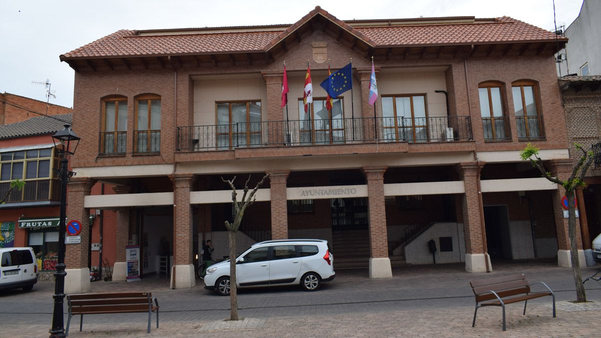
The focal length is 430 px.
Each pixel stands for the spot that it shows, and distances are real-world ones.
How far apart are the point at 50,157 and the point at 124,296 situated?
15.3m

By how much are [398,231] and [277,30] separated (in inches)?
439

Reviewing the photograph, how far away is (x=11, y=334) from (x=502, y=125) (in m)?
17.0

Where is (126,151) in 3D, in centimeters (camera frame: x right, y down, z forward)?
(-673, -68, 1647)

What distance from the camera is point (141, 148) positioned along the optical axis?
54.8 feet

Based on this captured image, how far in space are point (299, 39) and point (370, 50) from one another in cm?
285

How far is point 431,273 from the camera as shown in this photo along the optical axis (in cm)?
1617

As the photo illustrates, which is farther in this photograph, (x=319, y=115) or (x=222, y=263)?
(x=319, y=115)

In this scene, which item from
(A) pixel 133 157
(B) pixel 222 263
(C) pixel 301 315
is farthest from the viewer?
(A) pixel 133 157

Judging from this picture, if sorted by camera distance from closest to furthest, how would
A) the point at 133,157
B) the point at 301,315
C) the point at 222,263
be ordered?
the point at 301,315 < the point at 222,263 < the point at 133,157

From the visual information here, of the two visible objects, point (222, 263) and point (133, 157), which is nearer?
point (222, 263)

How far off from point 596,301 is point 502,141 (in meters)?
8.25

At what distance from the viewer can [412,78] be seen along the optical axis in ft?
57.8

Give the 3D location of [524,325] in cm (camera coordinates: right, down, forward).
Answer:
(413, 288, 784)

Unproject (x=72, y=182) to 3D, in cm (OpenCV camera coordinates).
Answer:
(-863, 51, 1611)

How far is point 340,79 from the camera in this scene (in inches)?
602

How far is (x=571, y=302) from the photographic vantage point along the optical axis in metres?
9.34

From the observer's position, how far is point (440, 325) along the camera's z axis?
8141 mm

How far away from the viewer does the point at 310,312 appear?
10.1m

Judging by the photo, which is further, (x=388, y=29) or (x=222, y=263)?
(x=388, y=29)

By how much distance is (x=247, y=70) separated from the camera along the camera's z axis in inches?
661

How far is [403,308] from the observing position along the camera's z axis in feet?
33.3

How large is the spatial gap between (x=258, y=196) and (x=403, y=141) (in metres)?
5.82
